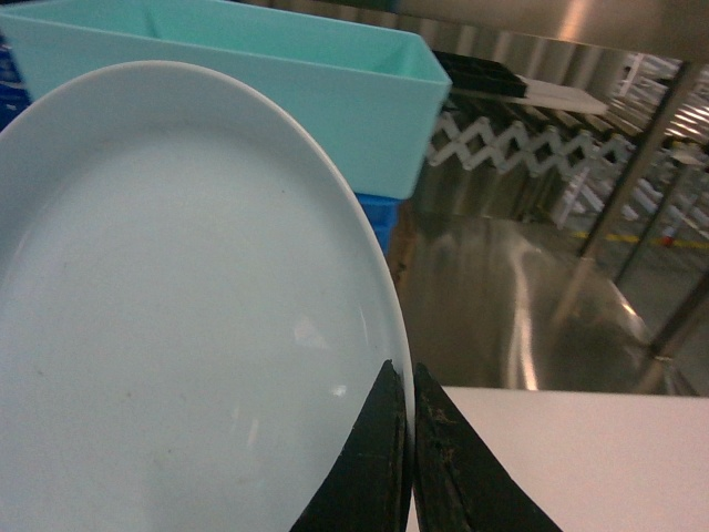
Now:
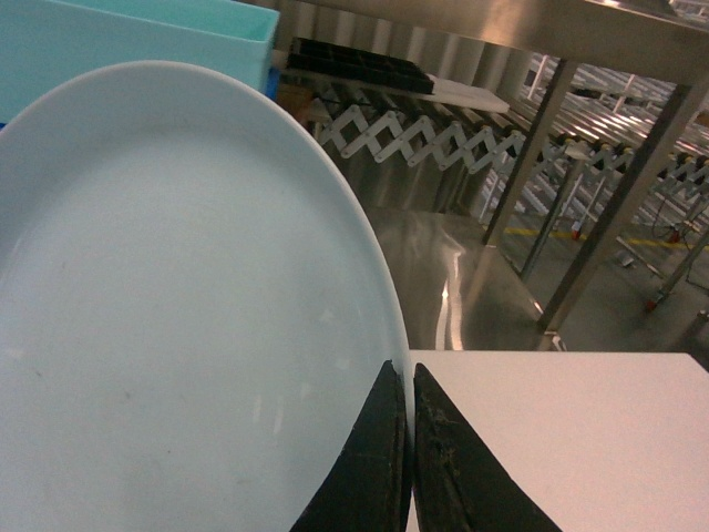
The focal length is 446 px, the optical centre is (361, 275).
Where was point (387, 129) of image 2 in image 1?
[478, 135]
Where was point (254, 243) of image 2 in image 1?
moved
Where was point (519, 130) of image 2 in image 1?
[620, 133]
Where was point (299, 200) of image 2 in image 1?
moved
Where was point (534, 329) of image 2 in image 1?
[644, 354]
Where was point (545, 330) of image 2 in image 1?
[657, 356]
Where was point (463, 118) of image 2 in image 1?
[557, 121]
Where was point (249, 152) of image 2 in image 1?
moved
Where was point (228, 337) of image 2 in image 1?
moved
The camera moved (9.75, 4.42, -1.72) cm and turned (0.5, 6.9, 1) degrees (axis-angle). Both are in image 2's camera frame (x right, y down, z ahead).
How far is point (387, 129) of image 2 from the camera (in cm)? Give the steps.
In image 1: (478, 135)
Lens distortion: small
Corrected for the turn = (478, 135) rotated by (-0.5, -6.9, -1) degrees = (420, 141)
Disparity in x = 420 − 387 = 33 px
Pixels from centre = 420 − 361 = 59 px
Depth = (focal length × move right − pixels from centre × move ahead) ÷ disparity = (446 × 9.75 − 59 × (-1.72)) ÷ 33 = (4348.5 − (-101.48)) ÷ 33 = 4449.98 ÷ 33 = 134.8 cm
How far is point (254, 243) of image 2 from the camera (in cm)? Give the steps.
In image 1: it moved, so can't triangulate
Depth ≈ 12.3 cm
